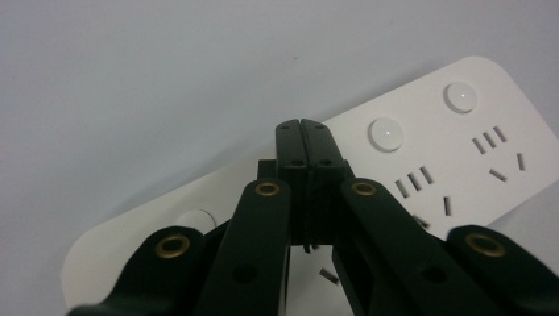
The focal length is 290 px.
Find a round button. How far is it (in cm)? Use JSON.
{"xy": [385, 129], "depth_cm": 12.1}
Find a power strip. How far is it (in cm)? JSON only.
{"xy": [451, 140], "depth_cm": 12.5}
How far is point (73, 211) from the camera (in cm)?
13.1
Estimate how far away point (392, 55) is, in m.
0.173
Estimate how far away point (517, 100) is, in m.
0.134
